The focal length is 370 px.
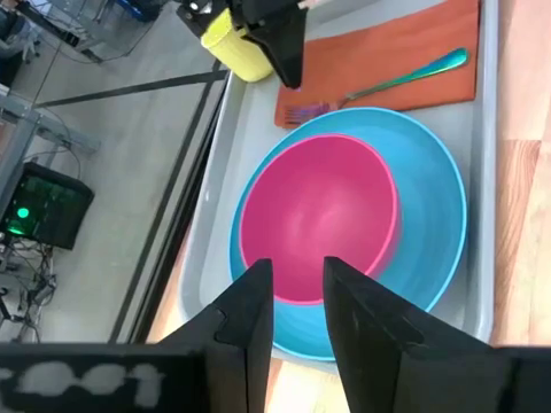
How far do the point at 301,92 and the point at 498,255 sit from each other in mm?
298

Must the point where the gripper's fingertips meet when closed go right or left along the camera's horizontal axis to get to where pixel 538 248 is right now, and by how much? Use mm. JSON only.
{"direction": "right", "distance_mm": 190}

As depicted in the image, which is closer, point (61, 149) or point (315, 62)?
point (315, 62)

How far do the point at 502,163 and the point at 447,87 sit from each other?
94mm

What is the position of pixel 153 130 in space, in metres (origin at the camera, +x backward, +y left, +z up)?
(-2.513, 0.833, 0.520)

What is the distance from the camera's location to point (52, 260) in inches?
108.49

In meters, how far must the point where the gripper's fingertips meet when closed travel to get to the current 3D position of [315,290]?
0.207

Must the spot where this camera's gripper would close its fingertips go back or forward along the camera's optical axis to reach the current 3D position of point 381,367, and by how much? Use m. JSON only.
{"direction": "back", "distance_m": 0.043}

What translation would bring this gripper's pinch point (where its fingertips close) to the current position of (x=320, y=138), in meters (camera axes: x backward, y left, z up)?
(-0.221, -0.032, 0.081)

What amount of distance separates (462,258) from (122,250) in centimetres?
221.8

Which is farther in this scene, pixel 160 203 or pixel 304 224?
pixel 160 203

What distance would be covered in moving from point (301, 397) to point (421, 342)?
0.331 metres

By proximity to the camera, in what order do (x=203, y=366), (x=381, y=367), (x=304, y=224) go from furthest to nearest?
1. (x=304, y=224)
2. (x=381, y=367)
3. (x=203, y=366)

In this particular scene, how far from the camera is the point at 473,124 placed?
0.339 metres

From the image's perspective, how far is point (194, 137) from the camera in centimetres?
217.5

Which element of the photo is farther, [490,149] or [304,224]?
[304,224]

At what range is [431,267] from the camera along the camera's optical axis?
0.306m

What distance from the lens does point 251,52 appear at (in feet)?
1.571

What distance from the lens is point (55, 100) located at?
4.061 m

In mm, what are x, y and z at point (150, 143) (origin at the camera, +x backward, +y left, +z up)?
(-2464, 833, 418)

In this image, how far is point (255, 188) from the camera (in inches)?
14.00

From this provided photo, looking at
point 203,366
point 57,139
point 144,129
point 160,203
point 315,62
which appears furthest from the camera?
point 57,139

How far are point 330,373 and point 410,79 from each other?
0.989 ft

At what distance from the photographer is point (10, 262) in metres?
2.756

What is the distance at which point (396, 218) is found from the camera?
10.59 inches

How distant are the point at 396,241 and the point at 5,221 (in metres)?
2.787

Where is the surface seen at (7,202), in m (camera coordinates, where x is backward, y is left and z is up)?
(-2.379, 1.763, 0.027)
